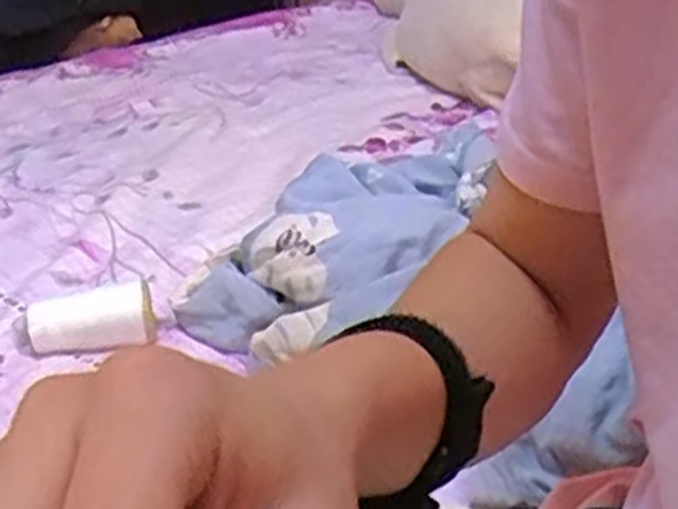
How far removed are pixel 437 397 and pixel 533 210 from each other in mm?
144

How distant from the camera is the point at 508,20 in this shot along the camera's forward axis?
1304 mm

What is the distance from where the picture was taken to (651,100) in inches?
12.52

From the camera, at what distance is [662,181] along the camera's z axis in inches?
12.63

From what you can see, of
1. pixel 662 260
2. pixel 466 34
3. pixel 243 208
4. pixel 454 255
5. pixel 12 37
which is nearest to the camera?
pixel 662 260

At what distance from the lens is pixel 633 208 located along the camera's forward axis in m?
0.332

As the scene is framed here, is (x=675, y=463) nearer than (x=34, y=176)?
Yes

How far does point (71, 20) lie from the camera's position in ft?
7.472

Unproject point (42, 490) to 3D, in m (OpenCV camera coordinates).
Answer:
(-0.056, 0.045, 0.169)

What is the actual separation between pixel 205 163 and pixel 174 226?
20.0cm

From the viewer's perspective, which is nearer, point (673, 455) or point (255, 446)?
point (255, 446)

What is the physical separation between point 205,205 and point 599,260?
28.28 inches

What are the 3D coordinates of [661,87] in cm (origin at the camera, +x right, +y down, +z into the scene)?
(11.1, -5.8, 31.4)

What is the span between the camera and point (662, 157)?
31.9 cm

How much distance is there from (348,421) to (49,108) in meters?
1.248

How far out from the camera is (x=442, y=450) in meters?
0.327

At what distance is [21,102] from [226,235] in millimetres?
581

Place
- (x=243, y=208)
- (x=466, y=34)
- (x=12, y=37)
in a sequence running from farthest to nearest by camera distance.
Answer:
1. (x=12, y=37)
2. (x=466, y=34)
3. (x=243, y=208)

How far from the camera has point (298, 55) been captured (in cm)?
167.6

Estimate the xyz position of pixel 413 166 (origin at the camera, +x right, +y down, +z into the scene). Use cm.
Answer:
(7.7, -9.1, 94.1)

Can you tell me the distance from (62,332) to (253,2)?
1.992 meters

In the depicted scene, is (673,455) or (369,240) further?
(369,240)

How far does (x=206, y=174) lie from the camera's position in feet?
3.849
